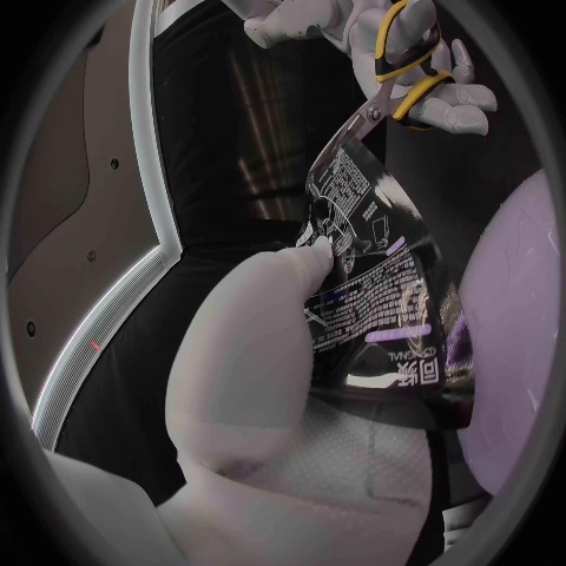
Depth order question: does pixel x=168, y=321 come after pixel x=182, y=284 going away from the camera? Nope.
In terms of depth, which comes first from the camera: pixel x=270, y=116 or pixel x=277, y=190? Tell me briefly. Pixel x=270, y=116.
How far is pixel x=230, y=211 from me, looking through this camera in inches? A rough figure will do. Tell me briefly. I'd estimate 48 inches.
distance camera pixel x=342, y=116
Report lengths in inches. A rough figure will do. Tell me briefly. That's 29 inches.
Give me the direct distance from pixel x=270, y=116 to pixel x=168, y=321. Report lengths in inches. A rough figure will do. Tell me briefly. It comes to 50 inches.
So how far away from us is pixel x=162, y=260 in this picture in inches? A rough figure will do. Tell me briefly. I'd say 48 inches.
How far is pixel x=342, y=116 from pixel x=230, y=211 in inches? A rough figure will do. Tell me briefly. 39 inches or so.
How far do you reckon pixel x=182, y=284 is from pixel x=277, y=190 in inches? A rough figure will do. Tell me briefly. Approximately 38 inches.
